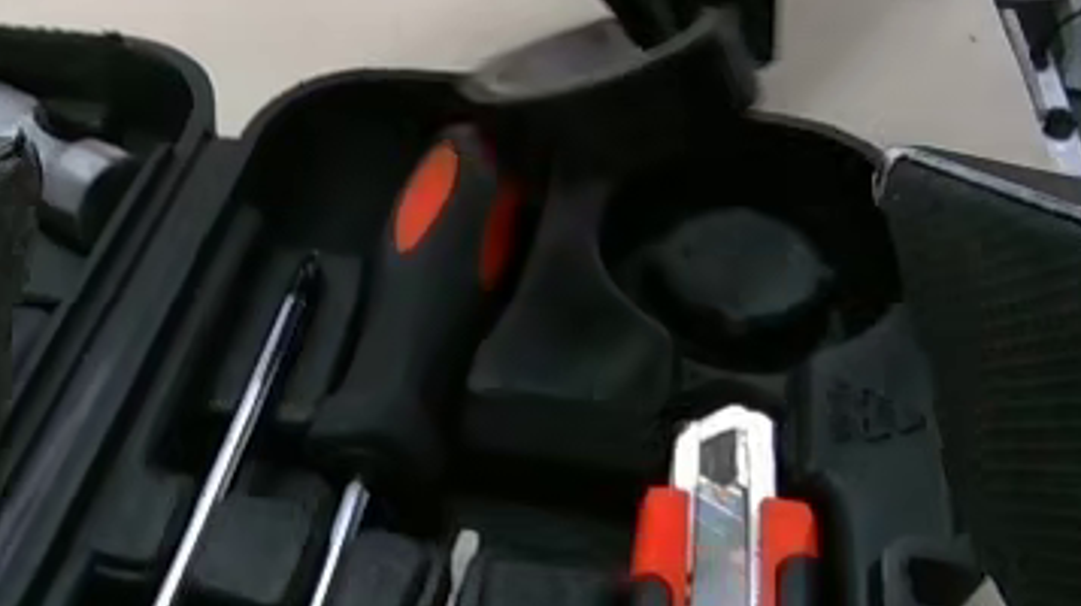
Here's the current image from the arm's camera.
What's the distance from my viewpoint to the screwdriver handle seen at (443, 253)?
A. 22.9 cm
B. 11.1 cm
A
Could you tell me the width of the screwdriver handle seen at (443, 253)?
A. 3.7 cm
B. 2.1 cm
B
